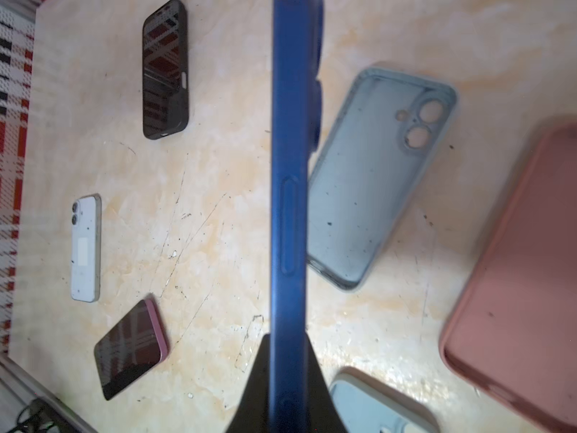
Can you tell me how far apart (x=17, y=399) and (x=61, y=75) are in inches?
22.97

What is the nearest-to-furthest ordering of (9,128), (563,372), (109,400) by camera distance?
(563,372) < (109,400) < (9,128)

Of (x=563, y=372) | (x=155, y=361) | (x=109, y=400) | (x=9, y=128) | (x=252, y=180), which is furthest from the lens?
(x=9, y=128)

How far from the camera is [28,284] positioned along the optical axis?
46.2 cm

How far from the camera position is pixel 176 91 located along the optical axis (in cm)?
27.4

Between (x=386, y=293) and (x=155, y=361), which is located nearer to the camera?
(x=386, y=293)

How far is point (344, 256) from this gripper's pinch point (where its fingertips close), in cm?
10.9

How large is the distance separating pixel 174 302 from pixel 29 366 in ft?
1.41

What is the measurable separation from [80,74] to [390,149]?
0.52 m

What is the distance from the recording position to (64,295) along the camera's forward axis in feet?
1.30

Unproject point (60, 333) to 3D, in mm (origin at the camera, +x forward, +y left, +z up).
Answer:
(396, 382, -183)

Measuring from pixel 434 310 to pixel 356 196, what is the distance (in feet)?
0.29

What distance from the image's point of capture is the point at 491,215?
15.3 cm

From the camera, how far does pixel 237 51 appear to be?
24.8 centimetres

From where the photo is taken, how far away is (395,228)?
17.6 cm

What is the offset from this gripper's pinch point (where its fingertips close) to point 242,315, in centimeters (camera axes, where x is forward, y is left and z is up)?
(13.7, 4.0, -4.0)

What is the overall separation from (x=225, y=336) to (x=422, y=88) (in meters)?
0.26

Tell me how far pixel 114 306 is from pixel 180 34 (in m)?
0.34

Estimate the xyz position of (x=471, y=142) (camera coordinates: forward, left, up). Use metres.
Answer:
(0.158, -0.117, 0.044)

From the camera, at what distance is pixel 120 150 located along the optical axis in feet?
1.11

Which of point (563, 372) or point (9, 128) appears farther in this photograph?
point (9, 128)

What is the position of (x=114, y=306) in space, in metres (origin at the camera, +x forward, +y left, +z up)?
(0.329, 0.240, -0.116)

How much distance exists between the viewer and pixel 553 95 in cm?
14.2

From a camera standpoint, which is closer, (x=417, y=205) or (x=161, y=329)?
(x=417, y=205)

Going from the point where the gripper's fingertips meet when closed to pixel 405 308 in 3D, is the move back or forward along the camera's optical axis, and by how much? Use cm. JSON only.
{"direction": "forward", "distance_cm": 7.7}

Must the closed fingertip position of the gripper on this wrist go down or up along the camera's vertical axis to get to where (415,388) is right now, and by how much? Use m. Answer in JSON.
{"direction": "down", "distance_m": 0.059}

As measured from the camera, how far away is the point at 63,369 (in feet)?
1.27
